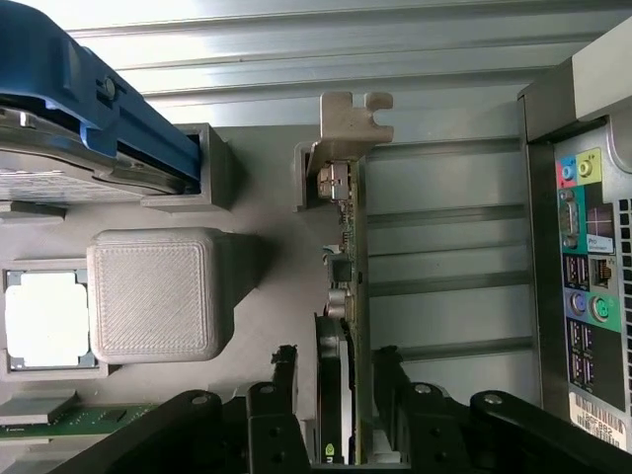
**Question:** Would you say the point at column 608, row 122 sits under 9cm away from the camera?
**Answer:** no

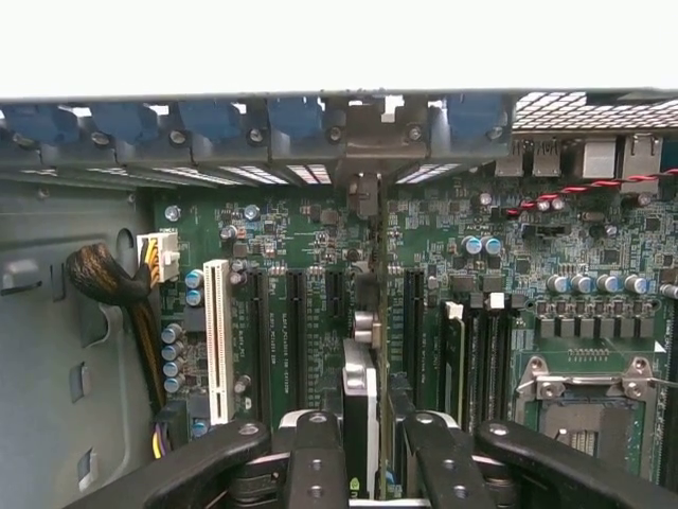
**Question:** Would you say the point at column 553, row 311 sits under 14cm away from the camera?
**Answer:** no

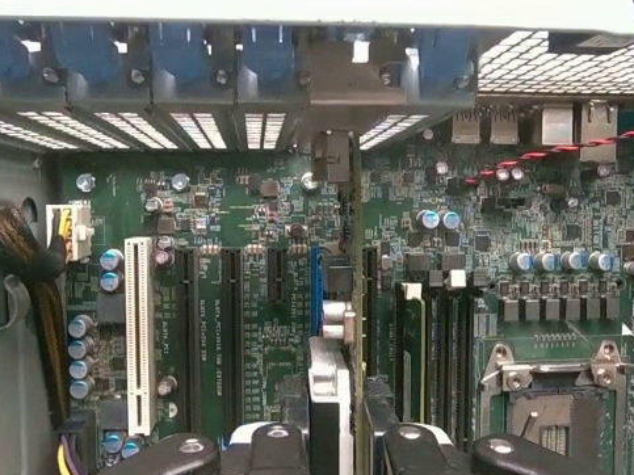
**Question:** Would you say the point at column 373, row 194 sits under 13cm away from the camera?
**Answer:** no

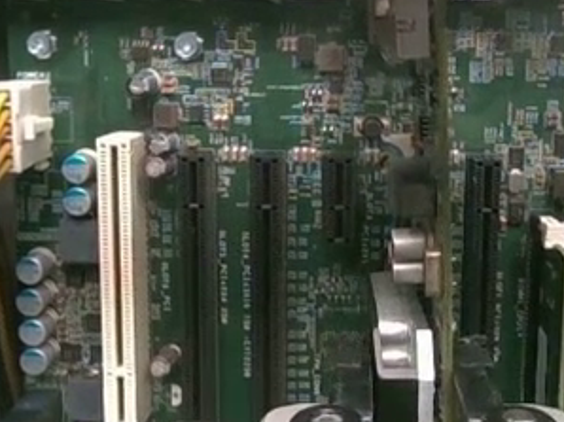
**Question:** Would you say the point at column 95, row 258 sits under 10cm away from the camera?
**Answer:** no

